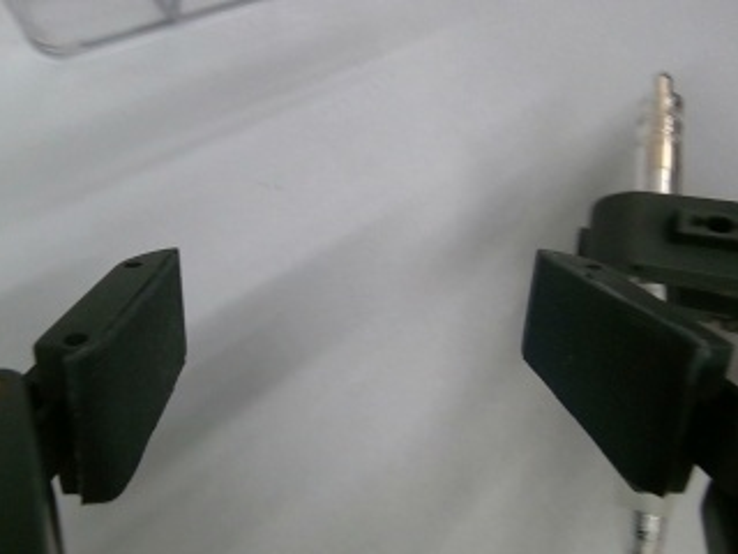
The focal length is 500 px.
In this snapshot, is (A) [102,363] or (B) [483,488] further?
(B) [483,488]

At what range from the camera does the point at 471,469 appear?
0.168 metres

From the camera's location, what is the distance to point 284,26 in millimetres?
180

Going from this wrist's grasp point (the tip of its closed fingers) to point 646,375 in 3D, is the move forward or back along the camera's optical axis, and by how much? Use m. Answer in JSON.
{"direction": "back", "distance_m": 0.033}

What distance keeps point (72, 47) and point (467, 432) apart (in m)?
0.174

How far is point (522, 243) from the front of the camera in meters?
0.205

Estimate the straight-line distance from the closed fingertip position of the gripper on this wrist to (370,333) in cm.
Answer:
5.1

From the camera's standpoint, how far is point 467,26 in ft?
0.735

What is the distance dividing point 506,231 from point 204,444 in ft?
0.448

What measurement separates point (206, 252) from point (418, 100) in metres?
0.107

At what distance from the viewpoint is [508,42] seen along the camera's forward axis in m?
0.234

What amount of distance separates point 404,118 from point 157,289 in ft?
0.441

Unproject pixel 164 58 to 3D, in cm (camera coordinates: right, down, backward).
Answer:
(-6.6, -7.1, -15.6)

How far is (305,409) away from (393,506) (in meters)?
0.040

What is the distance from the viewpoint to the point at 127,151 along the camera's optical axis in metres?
0.143

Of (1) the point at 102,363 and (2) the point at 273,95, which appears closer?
(1) the point at 102,363

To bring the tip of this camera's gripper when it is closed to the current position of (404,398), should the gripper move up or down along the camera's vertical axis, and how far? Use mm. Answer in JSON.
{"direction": "down", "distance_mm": 32}

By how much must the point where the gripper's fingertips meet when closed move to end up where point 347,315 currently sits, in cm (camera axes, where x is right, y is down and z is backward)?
(-0.6, 0.5, -4.8)

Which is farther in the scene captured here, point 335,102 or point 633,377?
point 335,102

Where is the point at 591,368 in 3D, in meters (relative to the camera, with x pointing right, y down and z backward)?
(0.039, 0.016, -0.091)

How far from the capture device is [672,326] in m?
0.078

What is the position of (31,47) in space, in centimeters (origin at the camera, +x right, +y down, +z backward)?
(-9.9, -6.8, -13.8)

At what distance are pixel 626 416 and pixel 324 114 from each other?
136 millimetres

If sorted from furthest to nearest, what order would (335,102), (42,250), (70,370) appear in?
(335,102) > (42,250) > (70,370)

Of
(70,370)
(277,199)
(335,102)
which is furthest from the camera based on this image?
(335,102)

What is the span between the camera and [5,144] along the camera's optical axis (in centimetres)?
12.8

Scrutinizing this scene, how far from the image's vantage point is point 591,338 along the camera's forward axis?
0.091 m
